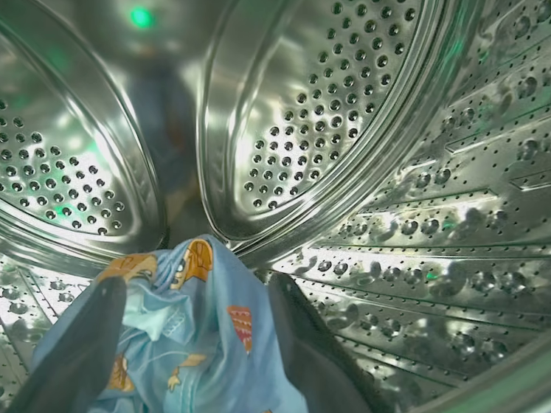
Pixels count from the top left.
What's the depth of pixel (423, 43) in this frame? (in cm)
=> I'd say 33.3 centimetres.
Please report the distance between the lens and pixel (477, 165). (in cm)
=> It's roughly 29.8 centimetres from the lens.
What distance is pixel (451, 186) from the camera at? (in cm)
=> The depth is 31.1 centimetres.
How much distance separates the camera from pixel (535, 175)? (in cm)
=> It's roughly 25.8 centimetres from the lens.
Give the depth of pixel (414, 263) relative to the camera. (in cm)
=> That's 30.7 centimetres.
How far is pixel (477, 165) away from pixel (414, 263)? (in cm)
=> Close to 8.6 centimetres.
